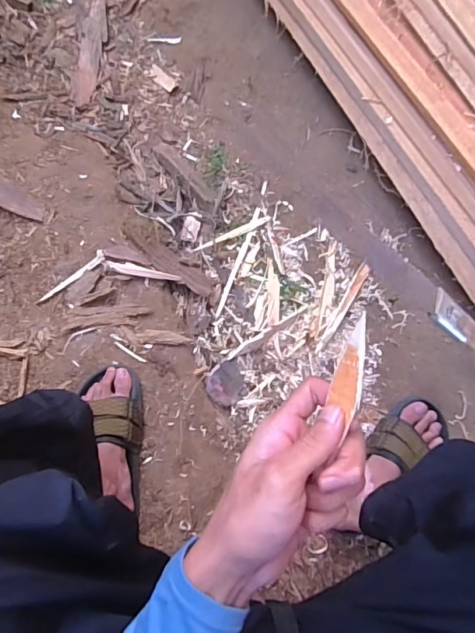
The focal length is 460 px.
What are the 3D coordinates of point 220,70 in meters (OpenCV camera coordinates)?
(-0.038, -0.515, 0.965)

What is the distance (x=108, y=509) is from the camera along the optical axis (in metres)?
0.359

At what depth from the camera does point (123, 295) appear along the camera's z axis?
77.7 centimetres

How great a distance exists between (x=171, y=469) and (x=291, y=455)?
0.491 m

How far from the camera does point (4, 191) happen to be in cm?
82.0

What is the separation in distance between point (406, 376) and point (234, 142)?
563mm

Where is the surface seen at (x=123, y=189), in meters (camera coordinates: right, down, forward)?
(-0.221, -0.244, 0.876)

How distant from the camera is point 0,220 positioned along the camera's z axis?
0.807m

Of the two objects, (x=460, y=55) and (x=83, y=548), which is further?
(x=460, y=55)

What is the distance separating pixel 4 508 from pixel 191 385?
0.494 metres

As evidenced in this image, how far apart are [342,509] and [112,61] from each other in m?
1.006

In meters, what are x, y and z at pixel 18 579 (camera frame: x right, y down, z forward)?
(-0.142, 0.170, 0.289)

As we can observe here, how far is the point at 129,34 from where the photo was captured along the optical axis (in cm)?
99.9

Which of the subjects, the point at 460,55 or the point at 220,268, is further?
the point at 220,268

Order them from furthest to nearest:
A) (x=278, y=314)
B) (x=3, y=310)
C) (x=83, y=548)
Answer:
1. (x=278, y=314)
2. (x=3, y=310)
3. (x=83, y=548)

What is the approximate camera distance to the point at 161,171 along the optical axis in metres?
0.932

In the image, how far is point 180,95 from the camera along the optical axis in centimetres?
97.5

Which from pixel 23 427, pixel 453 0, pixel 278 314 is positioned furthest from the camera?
pixel 278 314

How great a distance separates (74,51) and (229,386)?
79.1 cm

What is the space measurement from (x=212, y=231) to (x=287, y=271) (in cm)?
16.3

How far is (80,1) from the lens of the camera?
1013mm

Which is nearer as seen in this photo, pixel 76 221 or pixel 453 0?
pixel 453 0

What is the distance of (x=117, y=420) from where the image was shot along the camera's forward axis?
26.55 inches
